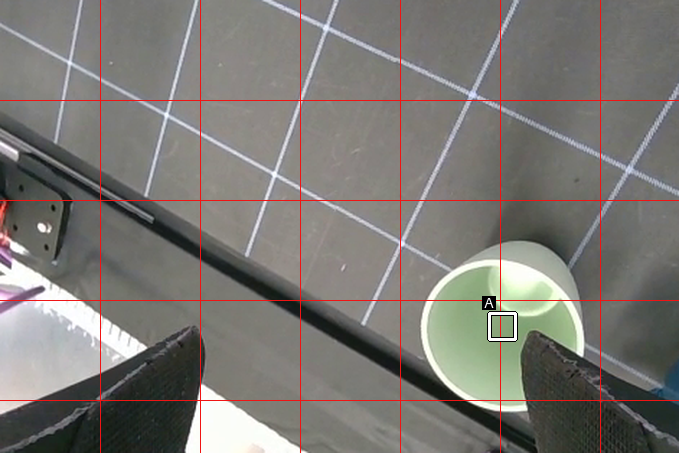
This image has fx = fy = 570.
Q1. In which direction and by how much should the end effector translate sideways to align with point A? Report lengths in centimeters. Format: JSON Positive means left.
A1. {"left_cm": -8.5}

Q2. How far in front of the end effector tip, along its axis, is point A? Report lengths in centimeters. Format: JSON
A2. {"estimate_cm": 12.0}

